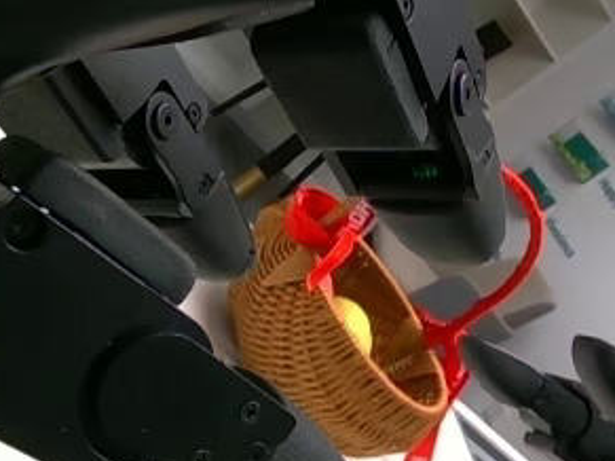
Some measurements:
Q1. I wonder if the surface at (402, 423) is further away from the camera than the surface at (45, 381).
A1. Yes.

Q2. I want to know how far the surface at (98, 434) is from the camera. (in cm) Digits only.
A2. 10.2

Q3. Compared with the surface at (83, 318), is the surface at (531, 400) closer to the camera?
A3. No.

